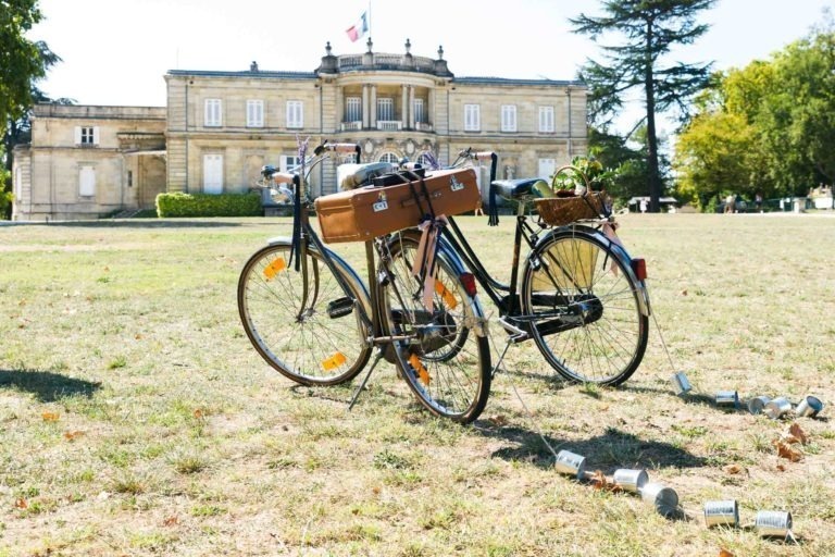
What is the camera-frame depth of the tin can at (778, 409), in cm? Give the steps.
Edge pixels: (763, 409), (792, 409)
Real size across the line of sight ≈ 13.9 cm
Apparent size = 792 − 763 = 29 px
Focal length ≈ 880 px
Distance from the camera = focal length × real size / apparent size = 880 × 13.9 / 29 = 421.8 cm
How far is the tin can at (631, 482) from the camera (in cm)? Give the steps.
Edge pixels: (613, 480), (649, 480)
Real size across the line of sight ≈ 12.5 cm
Apparent size = 649 − 613 = 36 px
Distance from the camera = focal length × real size / apparent size = 880 × 12.5 / 36 = 305.6 cm
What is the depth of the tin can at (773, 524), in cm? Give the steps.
Edge pixels: (754, 524), (792, 524)
Real size across the line of sight ≈ 11.7 cm
Apparent size = 792 − 754 = 38 px
Distance from the camera = focal length × real size / apparent size = 880 × 11.7 / 38 = 270.9 cm
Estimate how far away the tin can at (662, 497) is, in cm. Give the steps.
Edge pixels: (644, 484), (677, 511)
Real size across the line of sight ≈ 13.9 cm
Apparent size = √((677 − 644)² + (511 − 484)²) = 43 px
Distance from the camera = focal length × real size / apparent size = 880 × 13.9 / 43 = 284.5 cm
